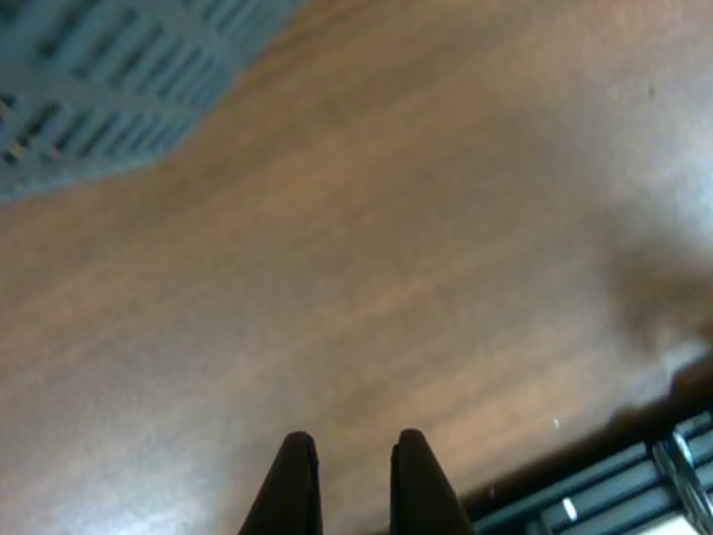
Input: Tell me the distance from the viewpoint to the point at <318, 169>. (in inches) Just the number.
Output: 14.0
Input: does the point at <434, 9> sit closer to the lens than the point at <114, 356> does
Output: yes
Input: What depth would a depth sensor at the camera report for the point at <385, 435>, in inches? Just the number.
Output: 14.9
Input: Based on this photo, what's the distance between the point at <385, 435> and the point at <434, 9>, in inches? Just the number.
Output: 10.8
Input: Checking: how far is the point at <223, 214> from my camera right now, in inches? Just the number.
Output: 14.4
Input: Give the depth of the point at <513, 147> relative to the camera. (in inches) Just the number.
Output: 13.5
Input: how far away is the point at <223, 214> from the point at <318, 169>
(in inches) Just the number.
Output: 2.7
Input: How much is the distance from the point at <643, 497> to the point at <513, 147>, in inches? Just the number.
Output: 9.5
